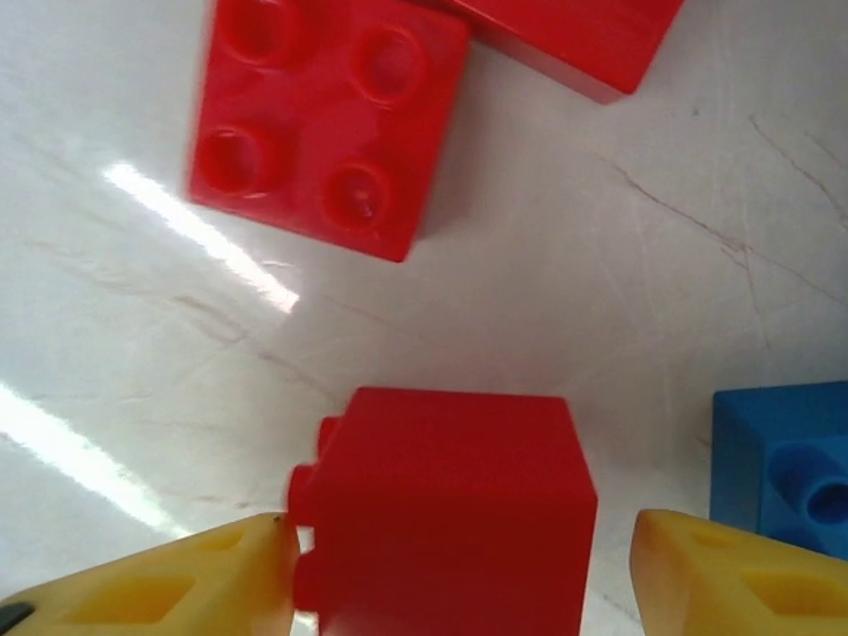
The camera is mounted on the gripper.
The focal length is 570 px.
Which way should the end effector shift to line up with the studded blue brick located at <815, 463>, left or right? Right
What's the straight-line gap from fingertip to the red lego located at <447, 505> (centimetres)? 2.1 centimetres
